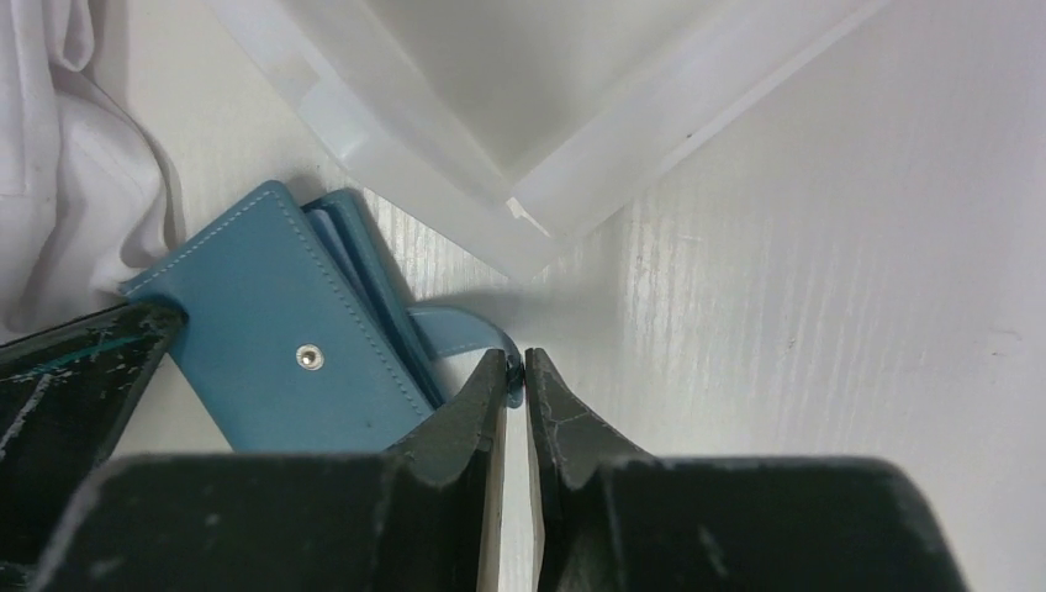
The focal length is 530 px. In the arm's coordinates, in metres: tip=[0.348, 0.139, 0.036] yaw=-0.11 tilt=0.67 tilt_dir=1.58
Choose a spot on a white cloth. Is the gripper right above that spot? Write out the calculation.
White cloth: at (82, 179)
Spot straight below the gripper: (523, 329)
Gap right in the picture ≈ -0.140 m
Gap up in the picture ≈ 0.050 m
Picture right, in the arm's axes = (cos(yaw), sin(yaw)) = (cos(-0.11), sin(-0.11)) = (0.994, -0.110)
Picture up, in the arm's axes = (-sin(yaw), cos(yaw)) = (0.110, 0.994)
Move = gap right × picture right + gap up × picture up = -0.140 × (0.994, -0.110) + 0.050 × (0.110, 0.994) = (-0.134, 0.065) m
Goal = tip + move = (0.348, 0.139) + (-0.134, 0.065) = (0.214, 0.204) m
Length of the move = √((-0.134)² + 0.065²) = 0.149 m
Lined up (within 0.02 m)? 0.149 ≥ 0.02, so no
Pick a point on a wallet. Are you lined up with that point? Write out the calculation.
Wallet: at (302, 350)
Spot straight below the gripper: (523, 329)
Gap right in the picture ≈ -0.072 m
Gap up in the picture ≈ -0.006 m
Picture right, in the arm's axes = (cos(yaw), sin(yaw)) = (cos(-0.11), sin(-0.11)) = (0.994, -0.110)
Picture up, in the arm's axes = (-sin(yaw), cos(yaw)) = (0.110, 0.994)
Move = gap right × picture right + gap up × picture up = -0.072 × (0.994, -0.110) + (-0.006) × (0.110, 0.994) = (-0.072, 0.002) m
Goal = tip + move = (0.348, 0.139) + (-0.072, 0.002) = (0.276, 0.141) m
Length of the move = √((-0.072)² + 0.002²) = 0.072 m
Lined up (within 0.02 m)? 0.072 ≥ 0.02, so no
